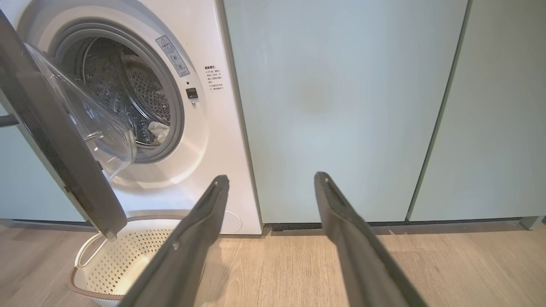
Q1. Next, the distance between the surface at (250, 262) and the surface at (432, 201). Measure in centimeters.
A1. Straight line: 52.5 centimeters.

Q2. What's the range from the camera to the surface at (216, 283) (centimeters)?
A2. Estimated at 56.0 centimeters.

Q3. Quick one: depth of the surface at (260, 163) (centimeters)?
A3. Roughly 50.9 centimeters.

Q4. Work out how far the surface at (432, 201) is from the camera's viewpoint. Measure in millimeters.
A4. It's 534 millimeters away.

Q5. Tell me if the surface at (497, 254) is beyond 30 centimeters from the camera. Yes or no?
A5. yes

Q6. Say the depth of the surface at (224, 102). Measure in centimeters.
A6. Looks like 43.3 centimeters.

